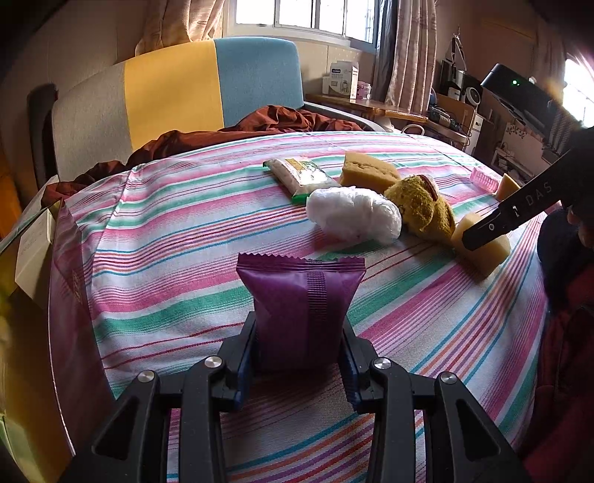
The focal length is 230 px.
**Compute the norm of the vector from the big sponge at 368,171 to the purple snack packet at 303,297. I need it in cm.**
19 centimetres

**What's the camera depth reading for the green-edged packet at 303,175 in cm?**
23 centimetres

**How do the blue-and-yellow chair at 208,82 and the yellow sock ball at 421,208 compare, which is closer to the camera?**
The yellow sock ball

**How far does the big sponge at 368,171 lie from the point of view of this shot in cm?**
22 centimetres

**Check whether the point at 327,300 lies at a greater depth than the round desk at 178,238. Yes or no?**
No

**From this vantage point, how far off is the purple snack packet at 303,297 in cm?**
9 centimetres

**What's the distance to the point at 356,101 from the camera position in cm?**
92 centimetres

**Is the separation between the point at 454,323 and the camera under 7 centimetres? Yes or no?**
No

